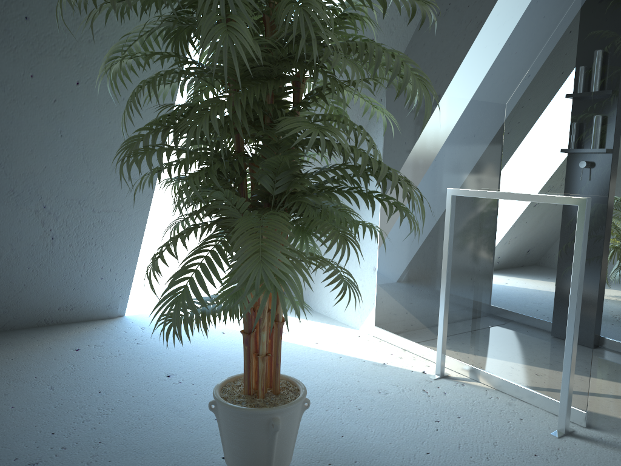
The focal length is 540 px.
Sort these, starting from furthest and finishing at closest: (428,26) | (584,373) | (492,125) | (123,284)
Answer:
(123,284) > (428,26) > (492,125) > (584,373)

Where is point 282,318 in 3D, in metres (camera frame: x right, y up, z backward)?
(-0.08, -0.26, -1.63)

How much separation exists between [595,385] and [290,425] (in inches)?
62.8

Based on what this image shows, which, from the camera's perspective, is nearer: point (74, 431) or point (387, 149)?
point (74, 431)

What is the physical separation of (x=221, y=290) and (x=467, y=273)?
1.42 meters

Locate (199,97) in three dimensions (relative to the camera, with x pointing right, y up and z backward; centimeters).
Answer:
(-36, 43, -173)

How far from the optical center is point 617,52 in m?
1.86

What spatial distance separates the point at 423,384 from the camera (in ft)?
7.75

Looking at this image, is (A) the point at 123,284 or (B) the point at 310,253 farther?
(A) the point at 123,284

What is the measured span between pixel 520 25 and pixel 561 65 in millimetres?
268

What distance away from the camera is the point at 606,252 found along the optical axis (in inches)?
114

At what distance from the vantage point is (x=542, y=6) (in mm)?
2087

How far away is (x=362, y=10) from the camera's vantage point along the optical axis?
1.59m

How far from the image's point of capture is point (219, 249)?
1411 millimetres

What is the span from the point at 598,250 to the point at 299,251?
124 cm

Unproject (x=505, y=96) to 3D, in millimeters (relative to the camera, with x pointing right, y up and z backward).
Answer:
(812, 570, -2241)

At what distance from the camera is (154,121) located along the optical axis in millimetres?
1404

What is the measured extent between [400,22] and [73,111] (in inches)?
61.0

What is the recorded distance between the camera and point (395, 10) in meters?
2.53

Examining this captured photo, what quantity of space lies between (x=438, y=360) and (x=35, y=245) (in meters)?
1.98

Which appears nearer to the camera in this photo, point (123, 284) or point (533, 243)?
point (533, 243)

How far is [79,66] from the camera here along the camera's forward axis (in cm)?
208

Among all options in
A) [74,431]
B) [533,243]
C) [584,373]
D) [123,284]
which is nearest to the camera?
[74,431]
